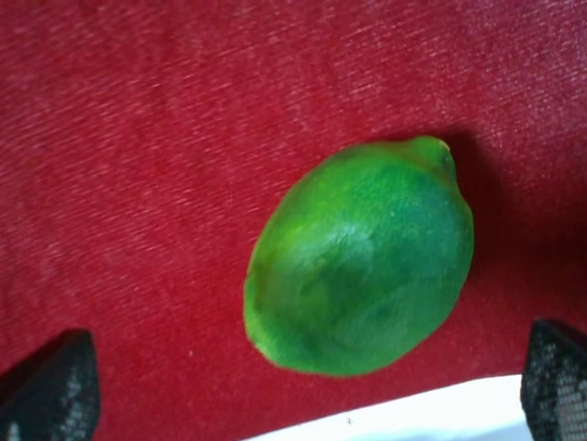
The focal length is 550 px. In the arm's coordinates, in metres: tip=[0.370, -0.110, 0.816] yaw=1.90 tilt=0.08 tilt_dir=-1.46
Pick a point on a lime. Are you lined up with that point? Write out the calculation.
Lime: pixel (360, 257)
Where the gripper would land: (318, 284)
Gap right in the picture ≈ 0.012 m
Gap up in the picture ≈ 0.008 m
Picture right, in the arm's axes = (cos(yaw), sin(yaw)) = (cos(1.90), sin(1.90)) = (-0.323, 0.946)
Picture up, in the arm's axes = (-sin(yaw), cos(yaw)) = (-0.946, -0.323)
Move = gap right × picture right + gap up × picture up = 0.012 × (-0.323, 0.946) + 0.008 × (-0.946, -0.323) = (-0.011, 0.009) m
New position = tip + move = (0.370, -0.110) + (-0.011, 0.009) = (0.359, -0.101) m
Length of the move = √((-0.011)² + 0.009²) = 0.014 m
Lined up (within 0.02 m)? 0.014 < 0.02, so yes
